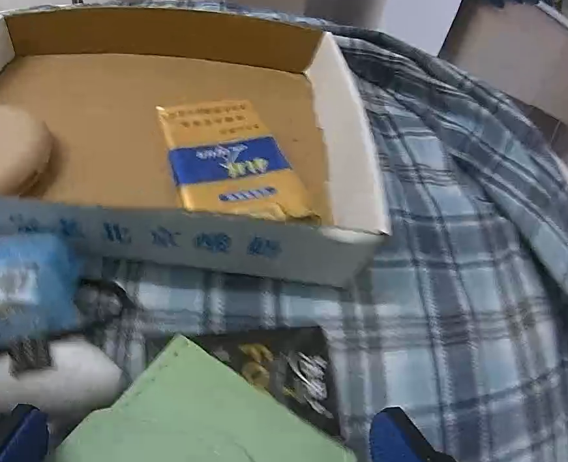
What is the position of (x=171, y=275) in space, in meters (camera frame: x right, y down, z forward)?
(-0.047, 0.018, 0.162)

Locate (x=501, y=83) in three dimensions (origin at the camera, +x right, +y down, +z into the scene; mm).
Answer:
(848, -585, 1303)

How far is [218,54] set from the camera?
27.0 cm

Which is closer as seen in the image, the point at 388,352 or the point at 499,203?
the point at 388,352

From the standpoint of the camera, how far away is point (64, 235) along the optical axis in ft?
0.462

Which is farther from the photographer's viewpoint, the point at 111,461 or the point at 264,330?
the point at 264,330

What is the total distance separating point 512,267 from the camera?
21.2 centimetres

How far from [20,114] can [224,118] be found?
0.364 ft

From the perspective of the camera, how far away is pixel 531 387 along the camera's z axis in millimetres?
169

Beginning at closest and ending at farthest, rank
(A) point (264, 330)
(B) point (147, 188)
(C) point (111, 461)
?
(C) point (111, 461)
(A) point (264, 330)
(B) point (147, 188)

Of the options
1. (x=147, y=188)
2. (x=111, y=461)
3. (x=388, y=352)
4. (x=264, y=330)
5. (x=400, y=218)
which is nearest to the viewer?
(x=111, y=461)

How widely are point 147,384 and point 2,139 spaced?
15.0 cm

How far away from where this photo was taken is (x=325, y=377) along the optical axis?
0.421 ft

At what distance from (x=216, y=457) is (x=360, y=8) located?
1.481 meters

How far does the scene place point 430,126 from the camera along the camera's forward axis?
0.285 meters

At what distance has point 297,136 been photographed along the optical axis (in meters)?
0.237

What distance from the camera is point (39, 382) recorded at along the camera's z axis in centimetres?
9.4

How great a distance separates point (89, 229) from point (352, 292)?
4.53 inches

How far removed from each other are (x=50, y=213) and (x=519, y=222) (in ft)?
0.822

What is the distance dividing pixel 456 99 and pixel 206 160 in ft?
0.680

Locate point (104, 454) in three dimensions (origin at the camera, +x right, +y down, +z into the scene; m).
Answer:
(-0.048, 0.061, 0.089)

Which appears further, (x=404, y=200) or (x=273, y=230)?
(x=404, y=200)

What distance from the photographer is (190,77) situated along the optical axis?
0.254 meters
